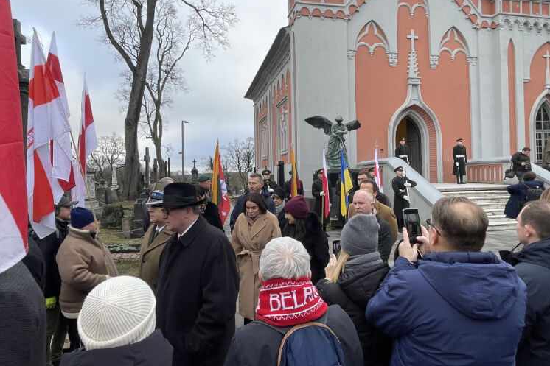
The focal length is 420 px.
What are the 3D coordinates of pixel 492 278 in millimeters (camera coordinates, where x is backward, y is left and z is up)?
(-1689, -847, -374)

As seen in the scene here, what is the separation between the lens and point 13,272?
172cm

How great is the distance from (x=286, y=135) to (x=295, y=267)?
61.9ft

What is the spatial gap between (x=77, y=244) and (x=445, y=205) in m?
2.90

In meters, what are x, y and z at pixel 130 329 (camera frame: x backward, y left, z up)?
(-1.18, 0.41, -0.41)

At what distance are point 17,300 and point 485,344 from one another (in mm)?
1837

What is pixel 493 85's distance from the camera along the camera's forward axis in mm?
18516

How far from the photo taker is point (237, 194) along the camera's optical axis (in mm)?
41228

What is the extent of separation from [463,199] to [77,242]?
9.78 ft

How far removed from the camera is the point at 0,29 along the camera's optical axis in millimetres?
1522

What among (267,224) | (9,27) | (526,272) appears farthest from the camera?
(267,224)

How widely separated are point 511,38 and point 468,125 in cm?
410

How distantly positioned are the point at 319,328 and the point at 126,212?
1511 cm

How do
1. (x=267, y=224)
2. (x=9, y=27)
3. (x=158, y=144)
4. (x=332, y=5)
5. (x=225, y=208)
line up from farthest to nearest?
(x=158, y=144)
(x=332, y=5)
(x=225, y=208)
(x=267, y=224)
(x=9, y=27)

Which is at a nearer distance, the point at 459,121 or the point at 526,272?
the point at 526,272

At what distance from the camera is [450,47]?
18.2m

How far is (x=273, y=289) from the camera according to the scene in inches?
67.0

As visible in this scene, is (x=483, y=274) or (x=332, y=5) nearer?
(x=483, y=274)

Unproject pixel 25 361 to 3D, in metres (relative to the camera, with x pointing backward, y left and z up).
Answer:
(-1.63, 0.98, -0.70)

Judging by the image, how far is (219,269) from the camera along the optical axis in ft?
8.46

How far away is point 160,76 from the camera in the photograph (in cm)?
3183

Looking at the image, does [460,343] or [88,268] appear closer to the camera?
[460,343]

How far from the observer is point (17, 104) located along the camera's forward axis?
160cm
